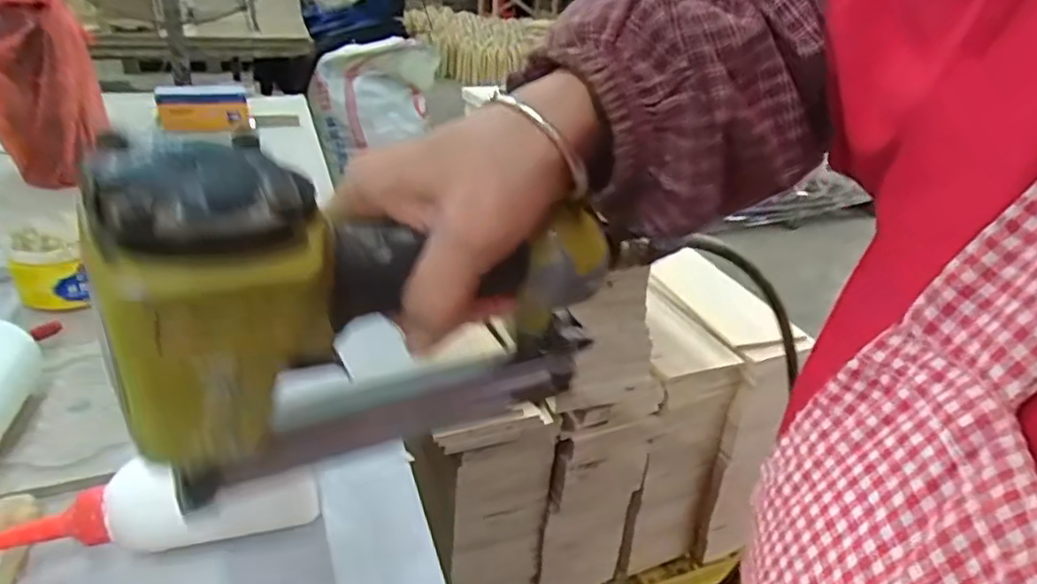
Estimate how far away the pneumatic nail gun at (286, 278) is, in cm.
26.6
